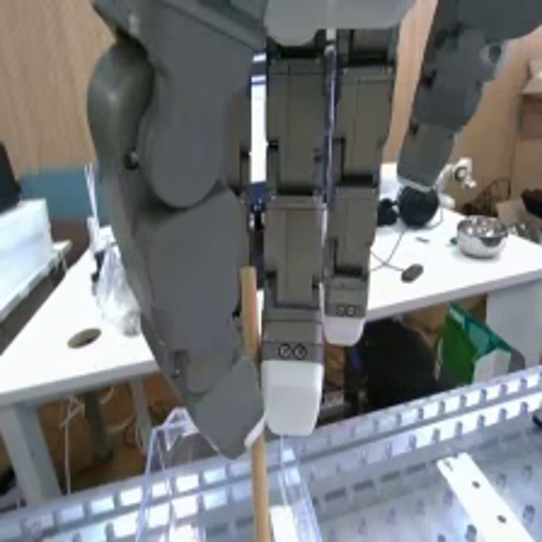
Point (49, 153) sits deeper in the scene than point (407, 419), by one hundred eighty-eight centimetres.
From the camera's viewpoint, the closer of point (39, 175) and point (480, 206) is point (39, 175).
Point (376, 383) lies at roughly ninety centimetres from the camera.
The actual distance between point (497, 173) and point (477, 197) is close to twenty-four centimetres.
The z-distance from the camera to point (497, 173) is two hundred ninety-eight centimetres.
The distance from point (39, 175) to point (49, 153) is fifteen centimetres.
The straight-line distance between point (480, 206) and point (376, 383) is two hundred sixty-eight centimetres.
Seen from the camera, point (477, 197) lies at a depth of two hundred ninety-nine centimetres.
